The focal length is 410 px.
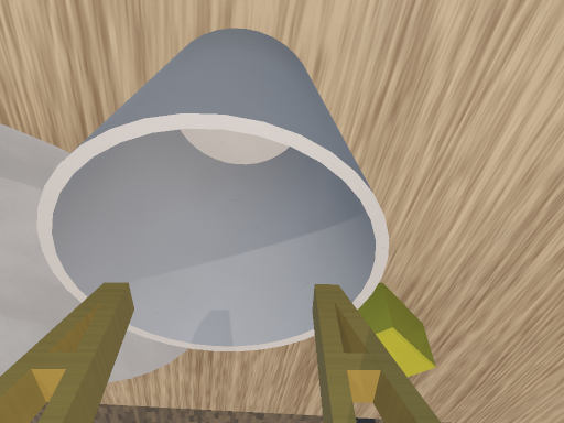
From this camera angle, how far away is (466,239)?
207 millimetres

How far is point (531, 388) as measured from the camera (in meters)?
0.32

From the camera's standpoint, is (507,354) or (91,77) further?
(507,354)

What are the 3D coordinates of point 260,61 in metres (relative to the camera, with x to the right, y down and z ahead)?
(-0.006, -0.039, 0.106)

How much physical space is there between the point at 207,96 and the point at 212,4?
7.0cm

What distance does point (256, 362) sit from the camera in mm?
288

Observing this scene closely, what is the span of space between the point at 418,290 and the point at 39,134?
20.2 centimetres

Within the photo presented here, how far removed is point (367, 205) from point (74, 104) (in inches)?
4.92

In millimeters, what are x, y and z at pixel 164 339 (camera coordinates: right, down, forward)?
(-34, 37, 119)

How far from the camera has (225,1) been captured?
0.433 feet

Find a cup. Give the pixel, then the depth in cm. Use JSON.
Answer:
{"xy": [217, 202], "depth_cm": 15.5}

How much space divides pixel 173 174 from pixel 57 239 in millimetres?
60

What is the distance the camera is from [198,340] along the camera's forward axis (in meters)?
0.12

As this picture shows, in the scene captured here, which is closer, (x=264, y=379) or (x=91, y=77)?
(x=91, y=77)

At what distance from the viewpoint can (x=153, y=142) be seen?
140 millimetres

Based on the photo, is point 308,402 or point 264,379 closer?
point 264,379

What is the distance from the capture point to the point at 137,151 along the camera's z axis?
128 millimetres

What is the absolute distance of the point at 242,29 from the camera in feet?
0.45

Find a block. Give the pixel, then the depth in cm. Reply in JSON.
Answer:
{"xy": [398, 331], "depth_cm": 21.1}
